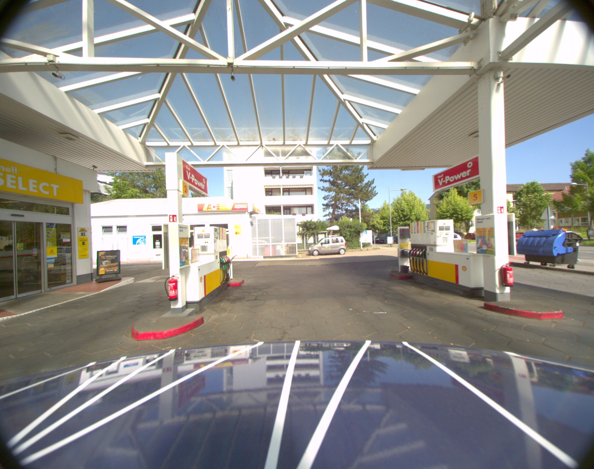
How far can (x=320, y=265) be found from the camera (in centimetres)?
1315

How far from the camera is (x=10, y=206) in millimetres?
6467

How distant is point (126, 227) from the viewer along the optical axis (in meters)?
15.8

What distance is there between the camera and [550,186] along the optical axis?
206 feet

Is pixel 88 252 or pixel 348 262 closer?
pixel 88 252

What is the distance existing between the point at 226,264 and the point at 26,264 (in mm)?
7048

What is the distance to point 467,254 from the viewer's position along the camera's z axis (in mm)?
5204

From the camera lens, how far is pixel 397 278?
762cm

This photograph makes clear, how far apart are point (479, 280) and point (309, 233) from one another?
16626 millimetres

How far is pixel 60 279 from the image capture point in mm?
7153

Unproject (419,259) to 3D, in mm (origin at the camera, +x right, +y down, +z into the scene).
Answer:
(3755, 691, 6462)

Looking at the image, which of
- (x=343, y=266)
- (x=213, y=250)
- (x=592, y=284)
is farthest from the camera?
(x=343, y=266)

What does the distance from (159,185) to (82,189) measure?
6122mm

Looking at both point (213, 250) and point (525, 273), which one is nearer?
point (213, 250)

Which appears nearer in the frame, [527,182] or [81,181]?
[81,181]

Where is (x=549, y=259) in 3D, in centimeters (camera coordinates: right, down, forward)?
(938, 85, 779)

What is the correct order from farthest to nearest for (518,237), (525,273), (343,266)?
(343,266) → (525,273) → (518,237)

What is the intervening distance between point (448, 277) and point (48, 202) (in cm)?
1160

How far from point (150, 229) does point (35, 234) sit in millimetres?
10199

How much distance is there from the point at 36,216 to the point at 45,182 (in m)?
2.40

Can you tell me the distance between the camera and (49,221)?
21.3 feet

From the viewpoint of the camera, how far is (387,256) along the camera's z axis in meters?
15.8

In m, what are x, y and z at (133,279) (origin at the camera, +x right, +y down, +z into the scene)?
(-7.57, 1.98, 9.59)
